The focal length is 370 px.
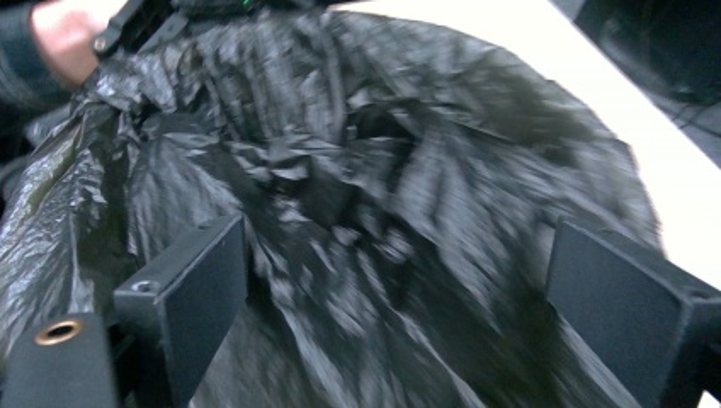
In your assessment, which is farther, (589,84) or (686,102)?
(686,102)

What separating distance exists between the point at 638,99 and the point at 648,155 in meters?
0.09

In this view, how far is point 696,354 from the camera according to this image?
6.3 cm

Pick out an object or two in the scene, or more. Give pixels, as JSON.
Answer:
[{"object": "bag", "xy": [383, 211]}]

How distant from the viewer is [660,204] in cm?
36.0

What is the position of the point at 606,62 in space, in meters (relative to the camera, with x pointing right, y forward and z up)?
(0.316, 0.470, 0.182)

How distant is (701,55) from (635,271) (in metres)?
1.66

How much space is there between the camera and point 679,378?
6.4cm

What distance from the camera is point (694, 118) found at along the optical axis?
1319 millimetres

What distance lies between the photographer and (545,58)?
18.56 inches

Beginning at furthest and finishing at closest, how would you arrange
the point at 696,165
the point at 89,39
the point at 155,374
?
the point at 696,165, the point at 89,39, the point at 155,374

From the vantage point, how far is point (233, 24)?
225 mm

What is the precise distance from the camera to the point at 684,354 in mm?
63

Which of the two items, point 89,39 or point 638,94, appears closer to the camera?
point 89,39

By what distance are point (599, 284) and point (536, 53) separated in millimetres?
483

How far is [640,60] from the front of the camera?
4.485 feet

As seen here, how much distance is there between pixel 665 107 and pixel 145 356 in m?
1.77

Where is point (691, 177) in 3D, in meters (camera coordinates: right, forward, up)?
(0.340, 0.377, 0.027)
